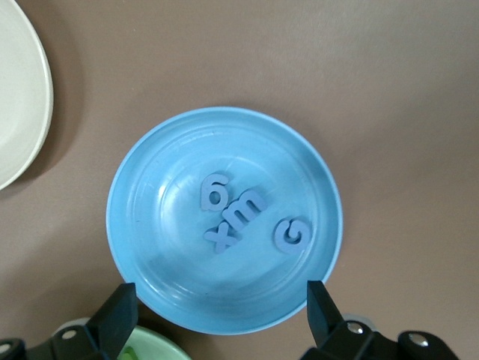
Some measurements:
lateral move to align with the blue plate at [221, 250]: Left by 0.006 meters
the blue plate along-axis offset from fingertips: 0.098 meters
